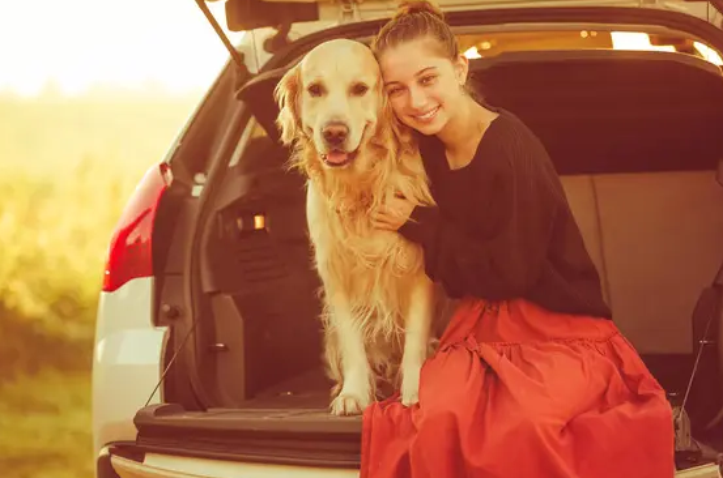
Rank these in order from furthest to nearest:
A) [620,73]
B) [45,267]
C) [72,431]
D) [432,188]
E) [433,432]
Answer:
[45,267] > [72,431] > [620,73] > [432,188] > [433,432]

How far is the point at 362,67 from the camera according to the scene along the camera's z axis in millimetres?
3141

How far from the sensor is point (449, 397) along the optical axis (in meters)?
2.75

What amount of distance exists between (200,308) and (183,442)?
18.5 inches

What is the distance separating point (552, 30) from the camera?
11.5ft

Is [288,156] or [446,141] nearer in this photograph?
[446,141]

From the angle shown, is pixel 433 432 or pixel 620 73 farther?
pixel 620 73

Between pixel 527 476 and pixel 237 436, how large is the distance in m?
0.75

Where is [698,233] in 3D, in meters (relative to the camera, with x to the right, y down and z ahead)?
(1.19, -0.02, 4.36)

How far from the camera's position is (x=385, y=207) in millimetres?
3231

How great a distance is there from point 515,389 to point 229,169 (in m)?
1.32

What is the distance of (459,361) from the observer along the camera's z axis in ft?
9.55

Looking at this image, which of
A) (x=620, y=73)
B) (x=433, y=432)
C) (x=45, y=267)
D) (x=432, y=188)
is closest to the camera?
(x=433, y=432)

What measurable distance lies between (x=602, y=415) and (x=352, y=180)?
0.95 m

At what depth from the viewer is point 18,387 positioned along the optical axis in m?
7.07

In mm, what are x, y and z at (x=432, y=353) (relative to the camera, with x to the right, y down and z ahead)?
(196, 317, 3414)

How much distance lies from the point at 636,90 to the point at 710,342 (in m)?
1.40

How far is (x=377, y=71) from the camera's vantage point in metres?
3.16

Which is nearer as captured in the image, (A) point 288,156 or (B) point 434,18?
(B) point 434,18

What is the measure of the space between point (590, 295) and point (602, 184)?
1593 mm

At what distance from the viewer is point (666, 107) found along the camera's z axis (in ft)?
13.8

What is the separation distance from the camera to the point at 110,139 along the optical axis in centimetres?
1052

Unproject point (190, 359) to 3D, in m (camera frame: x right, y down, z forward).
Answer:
(-0.46, 0.32, 3.30)
